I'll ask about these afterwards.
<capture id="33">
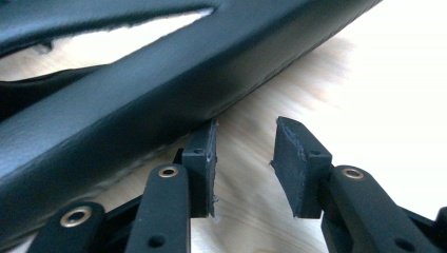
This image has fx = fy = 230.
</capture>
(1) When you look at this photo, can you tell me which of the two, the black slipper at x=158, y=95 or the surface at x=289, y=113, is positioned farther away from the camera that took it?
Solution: The surface at x=289, y=113.
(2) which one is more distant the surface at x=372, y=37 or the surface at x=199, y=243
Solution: The surface at x=372, y=37.
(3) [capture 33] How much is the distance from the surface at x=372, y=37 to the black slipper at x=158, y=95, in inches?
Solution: Roughly 7.7 inches.
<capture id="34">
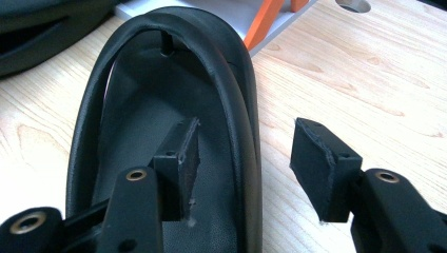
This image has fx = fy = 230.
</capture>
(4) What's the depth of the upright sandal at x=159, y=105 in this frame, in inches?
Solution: Roughly 6.1 inches.
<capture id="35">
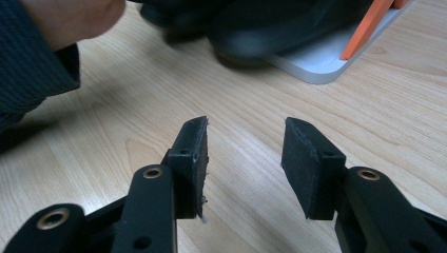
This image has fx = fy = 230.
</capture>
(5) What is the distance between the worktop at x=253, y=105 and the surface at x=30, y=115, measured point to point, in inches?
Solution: Roughly 7.7 inches.
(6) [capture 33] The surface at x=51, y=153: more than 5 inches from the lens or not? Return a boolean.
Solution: False
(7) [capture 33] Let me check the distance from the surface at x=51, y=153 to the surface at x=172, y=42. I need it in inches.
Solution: Roughly 2.0 inches.
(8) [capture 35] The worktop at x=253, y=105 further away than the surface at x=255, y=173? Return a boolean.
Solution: True
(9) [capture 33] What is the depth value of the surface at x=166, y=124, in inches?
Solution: Roughly 3.5 inches.
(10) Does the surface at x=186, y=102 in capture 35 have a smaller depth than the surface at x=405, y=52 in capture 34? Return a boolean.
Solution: True
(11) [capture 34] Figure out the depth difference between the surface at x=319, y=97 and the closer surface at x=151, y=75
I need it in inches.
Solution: Roughly 2.1 inches.
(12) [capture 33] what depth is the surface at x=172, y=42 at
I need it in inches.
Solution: Roughly 2.9 inches.
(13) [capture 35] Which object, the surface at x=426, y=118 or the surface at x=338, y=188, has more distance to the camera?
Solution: The surface at x=426, y=118.
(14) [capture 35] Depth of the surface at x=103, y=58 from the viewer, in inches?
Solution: Roughly 9.5 inches.
